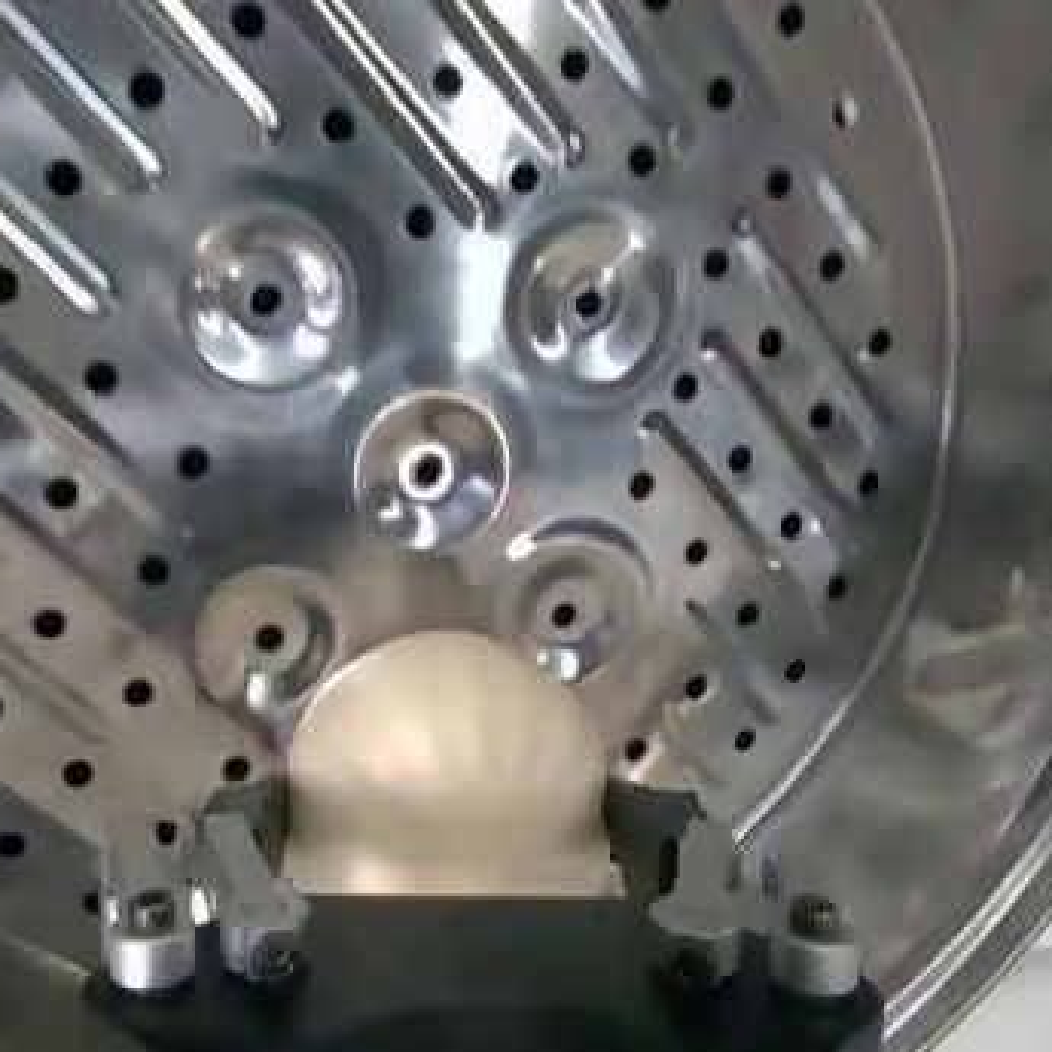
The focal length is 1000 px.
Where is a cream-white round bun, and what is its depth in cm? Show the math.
Pixel: (437, 769)
Endpoints: (291, 763), (605, 763)
Size in the image = 605 - 291 = 314 px
Actual size ≈ 7.2 cm
Distance = focal length · actual size / size in the image = 1000 · 7.2 / 314 = 22.9 cm
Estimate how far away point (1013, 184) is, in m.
0.22
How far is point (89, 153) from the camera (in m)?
0.18
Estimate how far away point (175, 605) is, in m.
0.21
